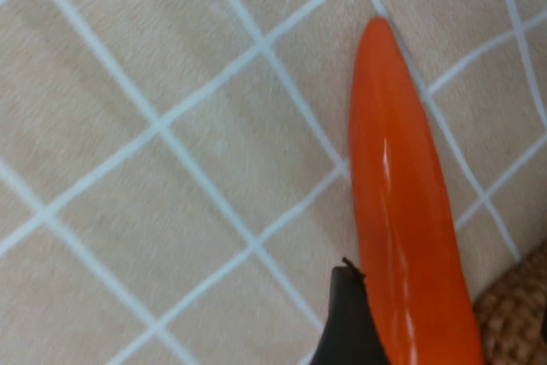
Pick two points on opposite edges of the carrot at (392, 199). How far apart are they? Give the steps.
Real size: about 3.2 cm
Opposite edges: (353, 208), (446, 187)
Size in the image = sqrt((446 - 353)^2 + (208 - 187)^2) = 95 px
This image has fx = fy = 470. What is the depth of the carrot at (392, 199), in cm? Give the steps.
Distance from the camera = focal length * real size / size in the image = 470 * 3.2 / 95 = 15.8 cm
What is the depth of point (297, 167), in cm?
15.9
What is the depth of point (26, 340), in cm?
13.9
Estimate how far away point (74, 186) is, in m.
0.137
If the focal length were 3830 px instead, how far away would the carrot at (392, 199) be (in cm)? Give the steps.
Distance from the camera = focal length * real size / size in the image = 3830 * 3.2 / 95 = 129.0 cm
